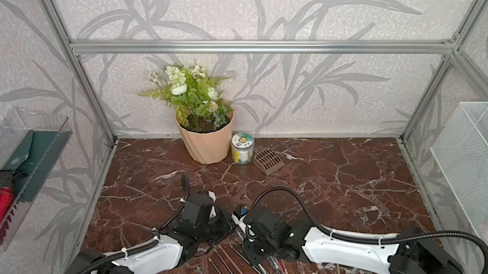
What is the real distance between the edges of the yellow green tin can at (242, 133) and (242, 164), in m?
0.114
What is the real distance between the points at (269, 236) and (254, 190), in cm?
40.8
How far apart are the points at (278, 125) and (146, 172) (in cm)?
53.5
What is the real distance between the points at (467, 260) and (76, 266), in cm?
105.9
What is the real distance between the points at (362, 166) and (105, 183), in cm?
93.1
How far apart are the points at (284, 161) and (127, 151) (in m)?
0.603
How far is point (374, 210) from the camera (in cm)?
102.3
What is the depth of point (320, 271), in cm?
89.1
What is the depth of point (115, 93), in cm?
111.4
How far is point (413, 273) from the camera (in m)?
0.454
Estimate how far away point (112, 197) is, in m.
1.056
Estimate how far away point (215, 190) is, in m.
1.073
